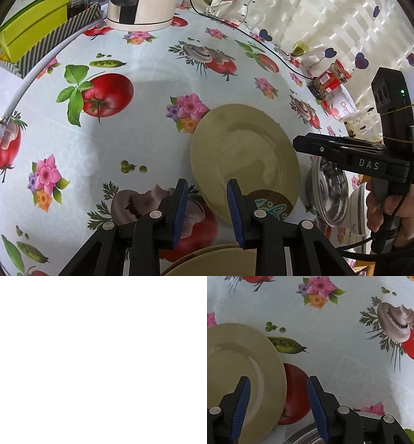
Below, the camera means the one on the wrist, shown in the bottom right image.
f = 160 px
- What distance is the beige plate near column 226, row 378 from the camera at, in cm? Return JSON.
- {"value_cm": 15.8}
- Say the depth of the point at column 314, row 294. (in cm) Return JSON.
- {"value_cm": 18.7}
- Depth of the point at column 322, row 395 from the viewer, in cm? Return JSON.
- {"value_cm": 10.0}
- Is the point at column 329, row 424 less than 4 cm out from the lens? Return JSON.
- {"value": false}
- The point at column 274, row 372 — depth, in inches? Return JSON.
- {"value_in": 5.9}
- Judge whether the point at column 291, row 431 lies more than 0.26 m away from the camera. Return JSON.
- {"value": false}
